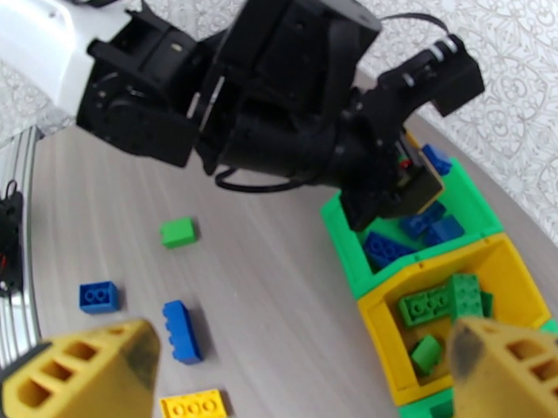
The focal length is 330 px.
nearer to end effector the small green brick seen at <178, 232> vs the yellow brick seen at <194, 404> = The yellow brick
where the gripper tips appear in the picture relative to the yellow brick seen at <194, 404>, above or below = Above
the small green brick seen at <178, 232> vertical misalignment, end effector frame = Down: 14.3 cm
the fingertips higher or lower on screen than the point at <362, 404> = Higher
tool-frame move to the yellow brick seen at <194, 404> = Left: 11.0 cm, down: 22.2 cm, forward: 6.3 cm
